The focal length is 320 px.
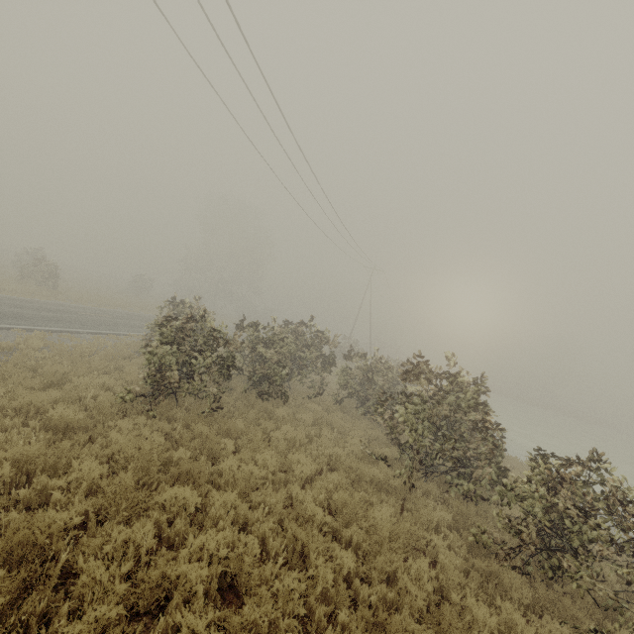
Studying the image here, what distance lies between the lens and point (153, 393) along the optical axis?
8.61 m

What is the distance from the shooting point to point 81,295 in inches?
980

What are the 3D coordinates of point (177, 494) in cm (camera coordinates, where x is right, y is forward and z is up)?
(-231, 526, -295)

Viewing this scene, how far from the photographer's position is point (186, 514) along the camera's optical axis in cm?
532

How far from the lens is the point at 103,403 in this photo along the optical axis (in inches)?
295

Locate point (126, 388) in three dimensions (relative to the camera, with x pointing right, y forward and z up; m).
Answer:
(-4.88, 8.12, -1.84)

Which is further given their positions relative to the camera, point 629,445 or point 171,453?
point 629,445

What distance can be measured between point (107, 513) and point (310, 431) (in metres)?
6.16

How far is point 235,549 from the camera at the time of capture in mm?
4559

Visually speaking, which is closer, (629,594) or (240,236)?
(629,594)

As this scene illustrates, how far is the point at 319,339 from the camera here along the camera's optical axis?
13.7 metres

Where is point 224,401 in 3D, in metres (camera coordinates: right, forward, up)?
(-3.15, 10.80, -2.88)

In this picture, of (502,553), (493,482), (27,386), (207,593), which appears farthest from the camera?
(27,386)

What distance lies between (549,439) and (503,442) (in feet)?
80.7

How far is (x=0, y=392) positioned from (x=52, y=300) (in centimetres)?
1804

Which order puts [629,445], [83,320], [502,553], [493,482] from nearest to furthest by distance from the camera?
1. [502,553]
2. [493,482]
3. [83,320]
4. [629,445]

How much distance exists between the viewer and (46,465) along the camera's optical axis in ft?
17.5

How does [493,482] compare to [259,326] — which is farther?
[259,326]

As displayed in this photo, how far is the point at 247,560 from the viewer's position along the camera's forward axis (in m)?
4.38
